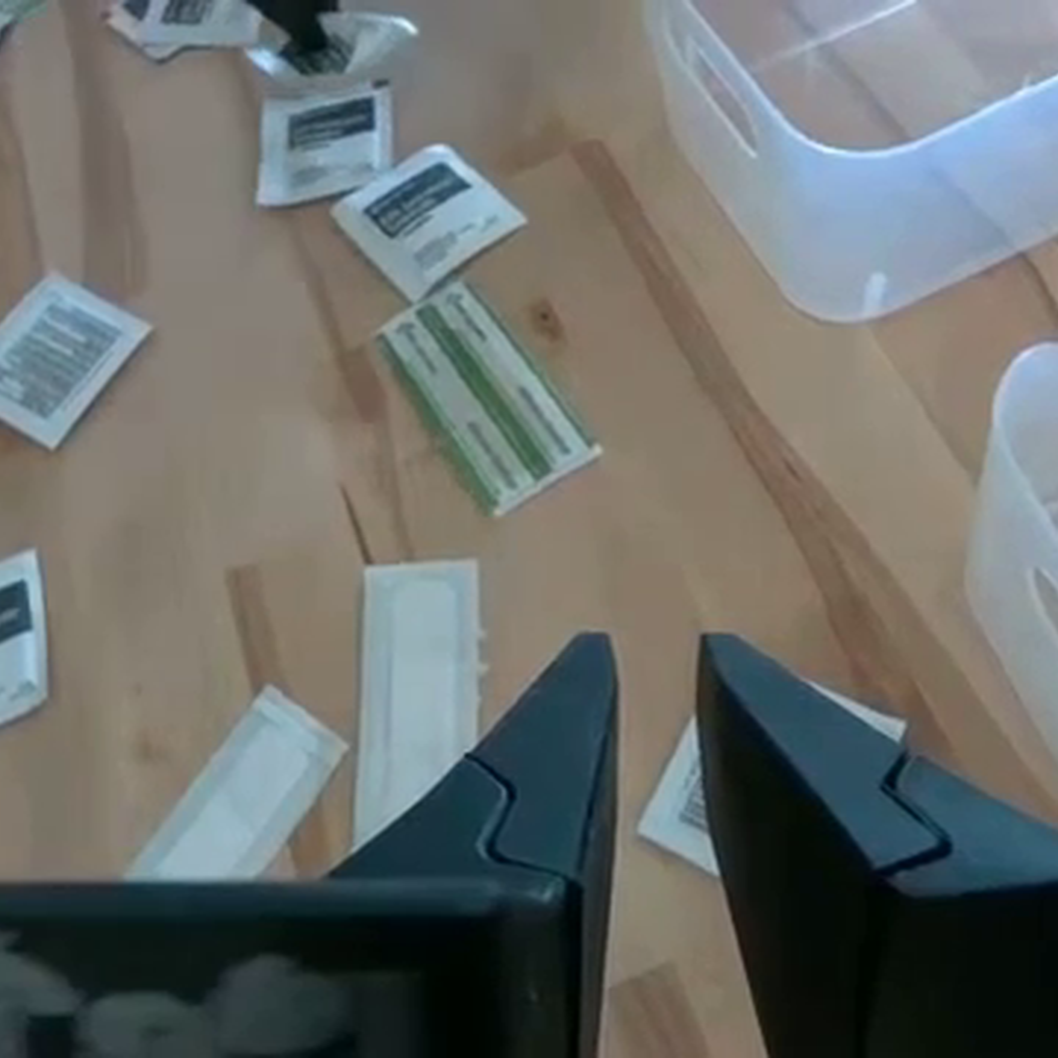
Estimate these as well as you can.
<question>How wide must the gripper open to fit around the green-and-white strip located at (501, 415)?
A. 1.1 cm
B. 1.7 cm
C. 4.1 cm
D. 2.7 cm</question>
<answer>C. 4.1 cm</answer>
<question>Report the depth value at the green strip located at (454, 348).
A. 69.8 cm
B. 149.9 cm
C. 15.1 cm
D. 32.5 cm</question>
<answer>D. 32.5 cm</answer>
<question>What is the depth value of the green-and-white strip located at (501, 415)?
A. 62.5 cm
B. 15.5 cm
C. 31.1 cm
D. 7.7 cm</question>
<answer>C. 31.1 cm</answer>
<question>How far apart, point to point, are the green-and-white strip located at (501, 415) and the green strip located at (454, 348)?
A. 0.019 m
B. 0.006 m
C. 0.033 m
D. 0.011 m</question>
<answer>C. 0.033 m</answer>
